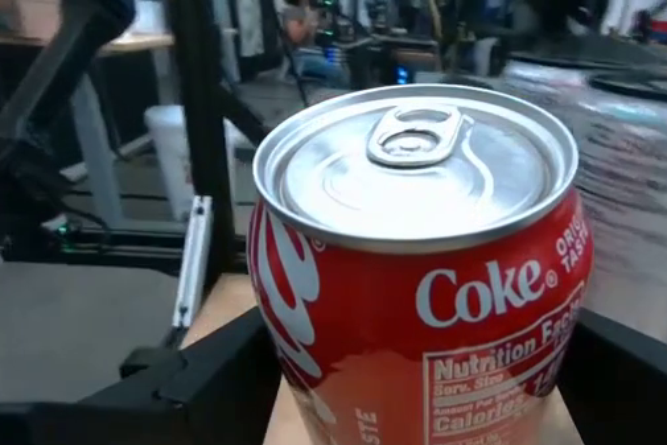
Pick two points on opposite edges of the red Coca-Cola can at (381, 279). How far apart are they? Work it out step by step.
Physical span ≈ 5.9 cm
Opposite edges: (252, 279), (585, 279)
Span in the image = 585 - 252 = 333 px
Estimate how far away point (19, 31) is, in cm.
159.7
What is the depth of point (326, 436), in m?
0.09
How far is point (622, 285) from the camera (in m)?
0.13
